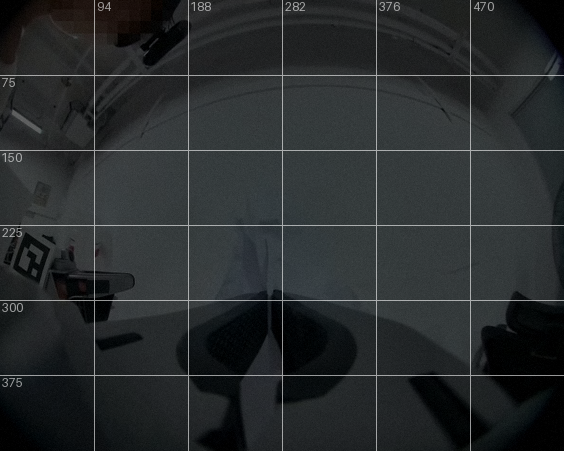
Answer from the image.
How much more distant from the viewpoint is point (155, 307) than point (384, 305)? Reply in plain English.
Depth difference is 0.075 meters.
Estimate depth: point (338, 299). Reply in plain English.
0.408 meters, roughly.
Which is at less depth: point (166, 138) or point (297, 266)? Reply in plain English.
It looks like point (297, 266) is nearer.
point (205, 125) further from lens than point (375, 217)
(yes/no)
Yes.
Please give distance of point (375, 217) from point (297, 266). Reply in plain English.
Approximately 0.327 meters.
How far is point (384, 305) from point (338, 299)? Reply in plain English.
Roughly 0.177 meters.
